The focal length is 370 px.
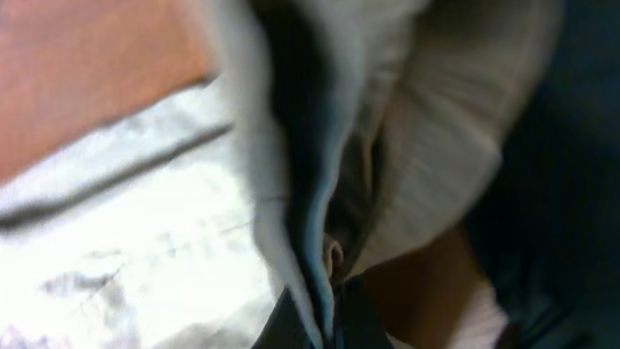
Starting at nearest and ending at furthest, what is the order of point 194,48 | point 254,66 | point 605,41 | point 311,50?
point 605,41 → point 311,50 → point 254,66 → point 194,48

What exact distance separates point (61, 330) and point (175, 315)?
5.11 inches

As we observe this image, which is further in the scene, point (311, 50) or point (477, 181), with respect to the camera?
point (311, 50)

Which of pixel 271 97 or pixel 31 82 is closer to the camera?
pixel 271 97

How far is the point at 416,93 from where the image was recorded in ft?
0.79

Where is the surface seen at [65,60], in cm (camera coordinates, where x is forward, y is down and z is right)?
(34.7, -10.6, -22.6)

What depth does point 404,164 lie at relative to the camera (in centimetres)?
24.4

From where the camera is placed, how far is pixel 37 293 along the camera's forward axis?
0.37 m

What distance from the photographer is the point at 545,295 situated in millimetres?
217

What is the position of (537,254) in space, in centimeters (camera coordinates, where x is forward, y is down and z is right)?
(22.0, 4.9, 13.8)

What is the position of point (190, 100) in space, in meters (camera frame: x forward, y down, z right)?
(0.304, -0.060, -0.097)

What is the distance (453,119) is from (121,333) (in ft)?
1.07

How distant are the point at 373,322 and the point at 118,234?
322mm

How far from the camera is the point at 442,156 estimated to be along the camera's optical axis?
0.785 ft

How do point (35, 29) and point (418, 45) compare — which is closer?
point (418, 45)

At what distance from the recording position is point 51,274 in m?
0.36

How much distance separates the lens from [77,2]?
0.34 m

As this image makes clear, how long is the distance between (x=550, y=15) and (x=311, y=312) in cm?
23.1

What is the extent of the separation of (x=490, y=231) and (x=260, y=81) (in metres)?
0.19

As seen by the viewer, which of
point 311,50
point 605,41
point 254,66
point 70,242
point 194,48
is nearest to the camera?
point 605,41

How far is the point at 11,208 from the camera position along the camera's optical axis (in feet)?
1.23

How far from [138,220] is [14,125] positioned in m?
0.17

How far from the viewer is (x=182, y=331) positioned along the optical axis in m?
0.31
